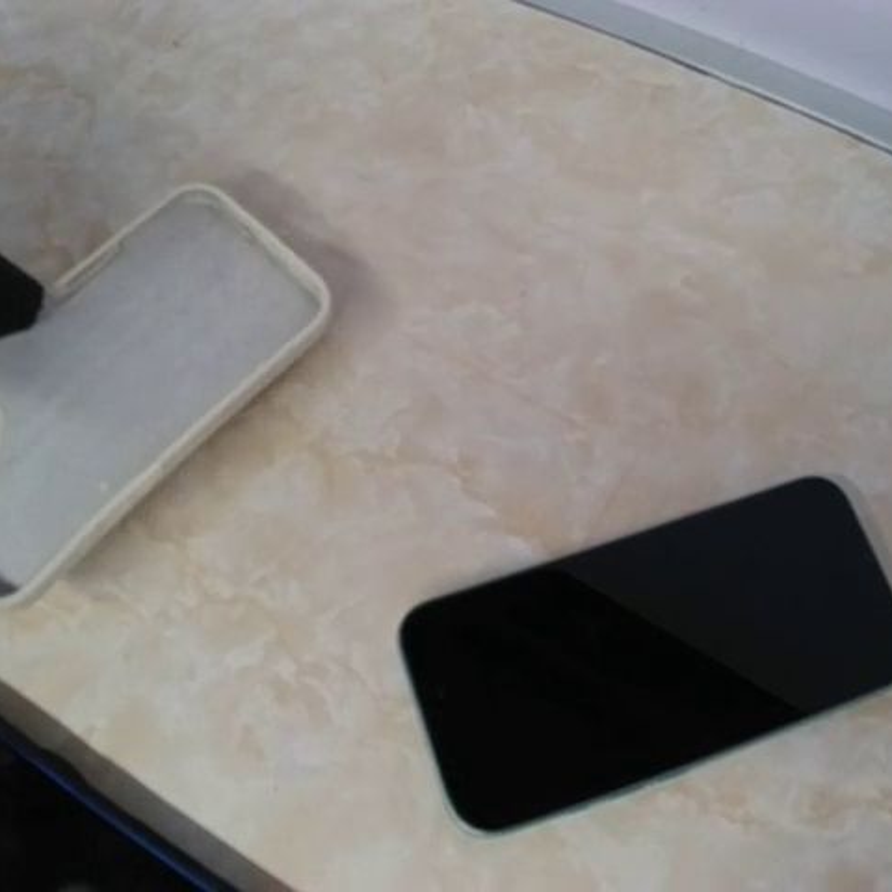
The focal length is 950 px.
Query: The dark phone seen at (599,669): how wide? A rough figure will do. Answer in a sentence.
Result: A gripper closing on the dark phone seen at (599,669) needs an opening of about 0.07 m.
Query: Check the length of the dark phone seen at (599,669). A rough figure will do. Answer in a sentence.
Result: A ruler laid along the dark phone seen at (599,669) would read about 0.14 m.
